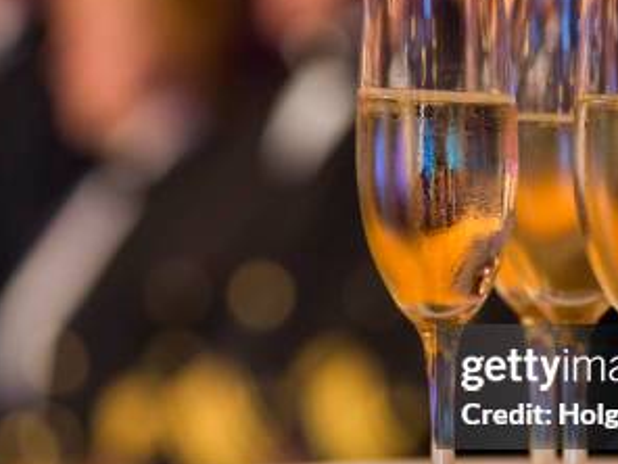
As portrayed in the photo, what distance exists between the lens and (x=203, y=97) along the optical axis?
26.8 ft

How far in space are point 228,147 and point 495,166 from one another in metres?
5.79

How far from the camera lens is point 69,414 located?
24.7 feet

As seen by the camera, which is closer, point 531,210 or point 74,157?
point 531,210

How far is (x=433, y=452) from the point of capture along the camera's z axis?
203cm

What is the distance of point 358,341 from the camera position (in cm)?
684

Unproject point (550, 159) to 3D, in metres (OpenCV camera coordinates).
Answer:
(0.11, -0.03, 2.08)

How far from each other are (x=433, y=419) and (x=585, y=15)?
0.20 m

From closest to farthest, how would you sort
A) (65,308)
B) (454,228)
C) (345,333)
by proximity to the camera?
(454,228) → (345,333) → (65,308)

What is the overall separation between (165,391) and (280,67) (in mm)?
1121

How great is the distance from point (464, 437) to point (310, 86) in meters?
5.46

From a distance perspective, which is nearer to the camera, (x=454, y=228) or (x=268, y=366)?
(x=454, y=228)

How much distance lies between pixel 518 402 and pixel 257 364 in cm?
482

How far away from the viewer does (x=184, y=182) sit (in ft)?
25.6

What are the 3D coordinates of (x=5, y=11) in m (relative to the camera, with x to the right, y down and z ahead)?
(-0.63, -0.46, 9.07)

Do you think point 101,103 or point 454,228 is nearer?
point 454,228

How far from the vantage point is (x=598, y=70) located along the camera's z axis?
1924 mm

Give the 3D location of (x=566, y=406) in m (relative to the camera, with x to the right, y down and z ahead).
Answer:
(0.12, 0.08, 2.06)

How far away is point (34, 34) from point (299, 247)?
7.13 ft

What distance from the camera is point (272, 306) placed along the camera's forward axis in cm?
692

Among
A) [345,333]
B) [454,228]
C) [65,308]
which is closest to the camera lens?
[454,228]

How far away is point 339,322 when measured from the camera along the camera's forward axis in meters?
6.82

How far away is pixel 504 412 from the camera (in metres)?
2.12
